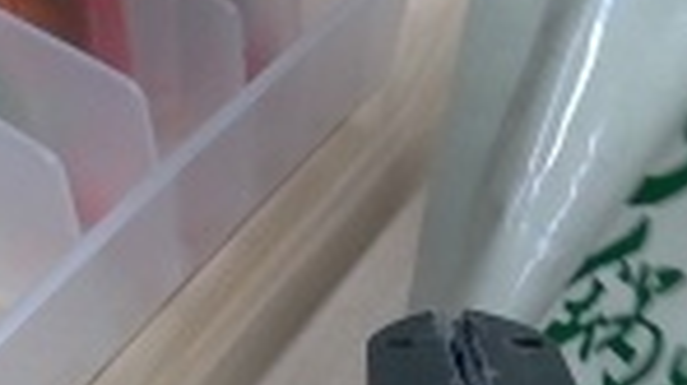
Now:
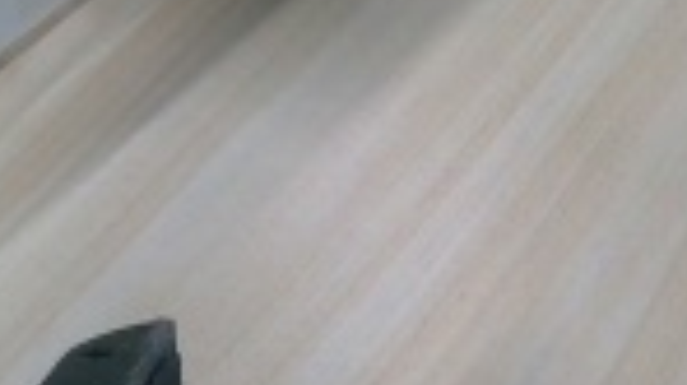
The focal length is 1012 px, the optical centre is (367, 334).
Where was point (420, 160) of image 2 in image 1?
out of view
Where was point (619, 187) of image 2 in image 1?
out of view
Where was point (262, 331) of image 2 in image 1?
out of view
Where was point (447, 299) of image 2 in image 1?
out of view
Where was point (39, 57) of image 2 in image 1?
out of view
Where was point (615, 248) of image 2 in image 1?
out of view
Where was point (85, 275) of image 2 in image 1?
out of view
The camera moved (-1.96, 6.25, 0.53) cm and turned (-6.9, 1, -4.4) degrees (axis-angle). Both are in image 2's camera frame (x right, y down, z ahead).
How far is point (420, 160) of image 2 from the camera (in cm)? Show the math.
Match in image 1: out of view, so can't triangulate
Depth ≈ 19.4 cm
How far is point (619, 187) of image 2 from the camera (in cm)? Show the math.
Match in image 1: out of view, so can't triangulate
Depth ≈ 19.6 cm
